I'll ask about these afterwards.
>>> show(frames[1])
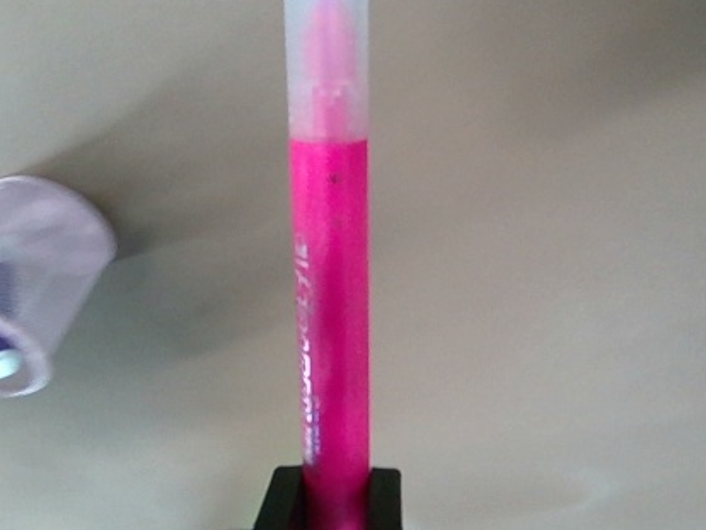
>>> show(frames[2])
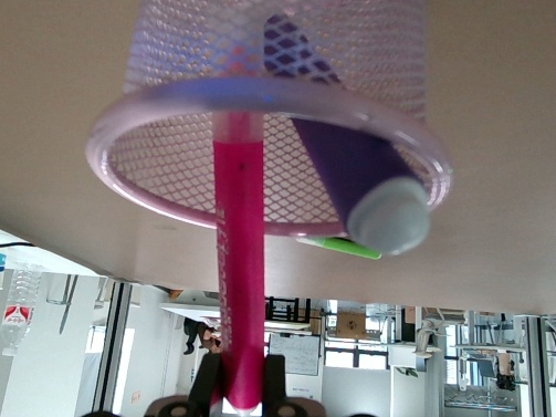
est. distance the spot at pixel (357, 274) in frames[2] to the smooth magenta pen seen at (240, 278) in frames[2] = 0.673 meters
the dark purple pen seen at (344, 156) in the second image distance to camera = 0.081 meters
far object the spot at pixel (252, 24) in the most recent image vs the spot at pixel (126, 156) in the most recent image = The spot at pixel (126, 156) in the most recent image
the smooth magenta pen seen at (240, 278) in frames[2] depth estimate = 0.122 meters
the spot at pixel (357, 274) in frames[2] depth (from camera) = 0.769 meters
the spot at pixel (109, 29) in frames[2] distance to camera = 0.199 meters
